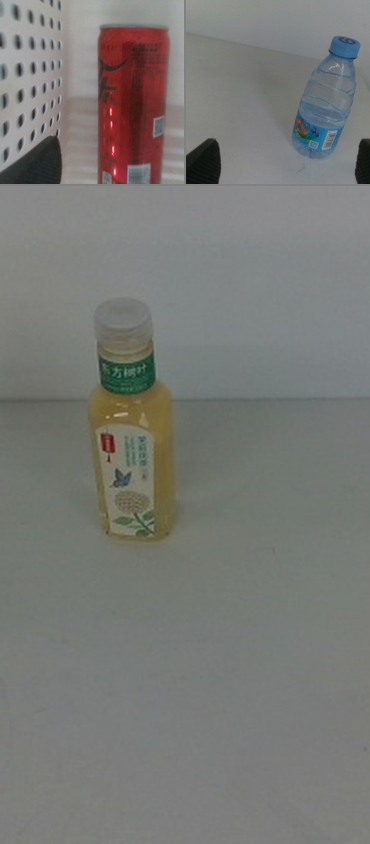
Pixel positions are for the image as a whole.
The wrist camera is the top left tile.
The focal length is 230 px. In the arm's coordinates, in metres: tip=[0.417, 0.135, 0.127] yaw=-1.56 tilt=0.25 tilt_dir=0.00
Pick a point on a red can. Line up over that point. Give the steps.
Red can: pixel (133, 102)
Going straight down, the gripper lands at: (131, 125)
Error right in the image ≈ 0.002 m
Error up in the image ≈ 0.018 m
Image right, in the arm's axes = (cos(yaw), sin(yaw)) = (cos(-1.56), sin(-1.56)) = (0.011, -1.000)
Image up, in the arm's axes = (-sin(yaw), cos(yaw)) = (1.000, 0.011)
Move = error right × image right + error up × image up = 0.002 × (0.011, -1.000) + 0.018 × (1.000, 0.011) = (0.018, -0.002) m
New position = tip + move = (0.417, 0.135) + (0.018, -0.002) = (0.435, 0.133) m
Distance to move = √(0.018² + (-0.002)²) = 0.018 m
Lined up already (within 0.02 m)? 0.018 < 0.02, so yes
